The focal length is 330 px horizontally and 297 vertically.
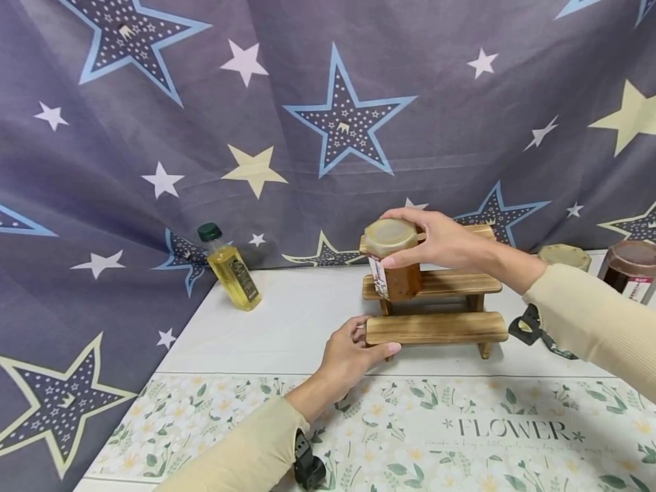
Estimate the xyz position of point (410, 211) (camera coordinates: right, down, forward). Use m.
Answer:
(0.103, -0.048, 0.402)

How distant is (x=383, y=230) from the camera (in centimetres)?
41.1

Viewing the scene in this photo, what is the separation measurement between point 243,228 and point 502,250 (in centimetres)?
50.2

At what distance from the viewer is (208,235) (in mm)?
564

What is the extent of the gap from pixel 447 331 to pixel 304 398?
21.6cm

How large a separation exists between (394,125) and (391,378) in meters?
0.401

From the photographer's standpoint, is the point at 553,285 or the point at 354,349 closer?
the point at 553,285

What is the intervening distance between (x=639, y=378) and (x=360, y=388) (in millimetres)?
326

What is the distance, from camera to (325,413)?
0.449m

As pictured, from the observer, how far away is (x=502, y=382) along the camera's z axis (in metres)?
0.423

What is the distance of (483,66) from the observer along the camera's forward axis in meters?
0.384

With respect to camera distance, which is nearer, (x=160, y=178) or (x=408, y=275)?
(x=408, y=275)

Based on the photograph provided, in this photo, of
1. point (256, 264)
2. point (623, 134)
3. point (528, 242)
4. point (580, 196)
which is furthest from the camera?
point (256, 264)

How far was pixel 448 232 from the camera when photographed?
34.5 cm

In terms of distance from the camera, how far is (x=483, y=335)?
0.431 m

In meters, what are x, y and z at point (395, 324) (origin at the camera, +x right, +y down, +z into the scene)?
(0.101, 0.129, 0.480)

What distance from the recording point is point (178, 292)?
2.230ft

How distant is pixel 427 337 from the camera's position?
451mm

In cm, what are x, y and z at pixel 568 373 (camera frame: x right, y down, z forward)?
(32.2, 18.9, 40.9)

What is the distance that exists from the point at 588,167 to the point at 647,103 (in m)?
0.114

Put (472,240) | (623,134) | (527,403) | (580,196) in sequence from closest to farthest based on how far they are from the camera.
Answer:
1. (472,240)
2. (527,403)
3. (623,134)
4. (580,196)

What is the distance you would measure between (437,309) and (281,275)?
13.60 inches

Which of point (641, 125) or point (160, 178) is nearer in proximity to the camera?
point (641, 125)
